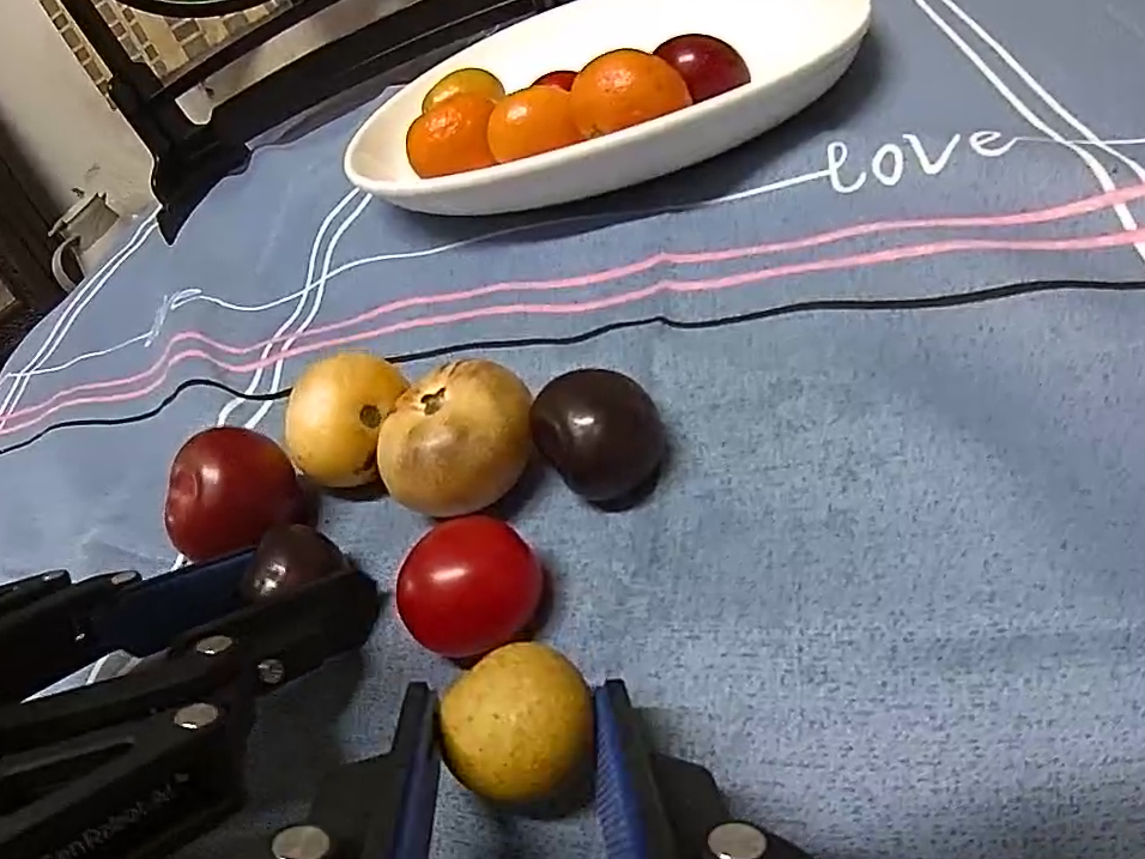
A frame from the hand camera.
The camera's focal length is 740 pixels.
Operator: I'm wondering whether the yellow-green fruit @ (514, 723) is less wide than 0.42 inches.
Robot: No
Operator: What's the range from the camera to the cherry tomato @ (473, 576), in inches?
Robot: 5.7
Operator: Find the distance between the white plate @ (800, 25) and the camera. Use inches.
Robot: 10.5
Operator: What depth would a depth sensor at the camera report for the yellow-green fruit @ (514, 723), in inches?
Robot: 4.3
